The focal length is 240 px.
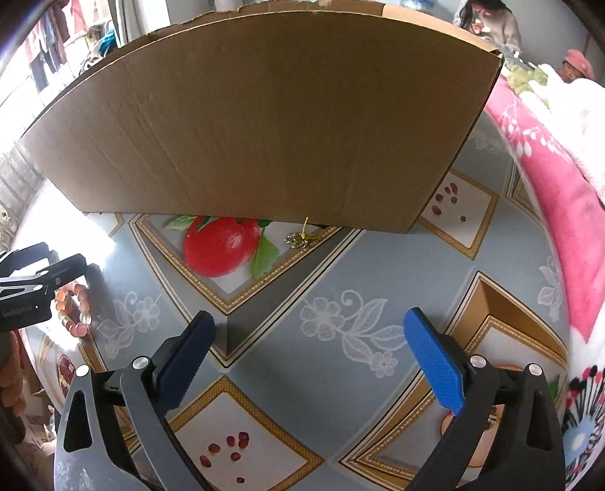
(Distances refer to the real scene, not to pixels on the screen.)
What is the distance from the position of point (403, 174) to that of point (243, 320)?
103 mm

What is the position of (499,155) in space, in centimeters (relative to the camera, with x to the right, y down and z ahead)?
(18.7, -8.8, 15.3)

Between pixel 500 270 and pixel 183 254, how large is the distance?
0.201m

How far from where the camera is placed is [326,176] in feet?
0.323

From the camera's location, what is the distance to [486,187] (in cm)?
14.0

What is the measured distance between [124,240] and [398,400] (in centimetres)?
20.5

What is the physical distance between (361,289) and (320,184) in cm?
5.7

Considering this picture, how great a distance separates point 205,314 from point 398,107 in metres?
0.116

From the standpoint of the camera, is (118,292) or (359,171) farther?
(118,292)

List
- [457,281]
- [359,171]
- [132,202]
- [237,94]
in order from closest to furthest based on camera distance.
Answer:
[237,94]
[359,171]
[457,281]
[132,202]

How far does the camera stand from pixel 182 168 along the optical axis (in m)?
0.101

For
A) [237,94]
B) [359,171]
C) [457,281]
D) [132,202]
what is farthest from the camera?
[132,202]

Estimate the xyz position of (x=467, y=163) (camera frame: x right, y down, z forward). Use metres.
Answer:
(0.137, -0.070, 0.153)

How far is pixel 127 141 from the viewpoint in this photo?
0.268 feet

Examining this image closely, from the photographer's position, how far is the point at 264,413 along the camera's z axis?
0.091m

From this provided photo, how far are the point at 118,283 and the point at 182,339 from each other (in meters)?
0.092

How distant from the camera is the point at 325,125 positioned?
7.4 centimetres

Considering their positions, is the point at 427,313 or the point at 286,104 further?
the point at 427,313

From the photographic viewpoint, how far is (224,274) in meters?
0.126

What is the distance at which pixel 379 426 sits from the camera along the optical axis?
85 mm

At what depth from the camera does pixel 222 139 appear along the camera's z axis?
0.274 feet

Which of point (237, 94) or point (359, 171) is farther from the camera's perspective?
point (359, 171)

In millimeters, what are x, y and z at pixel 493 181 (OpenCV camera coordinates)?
(156, -53, 141)
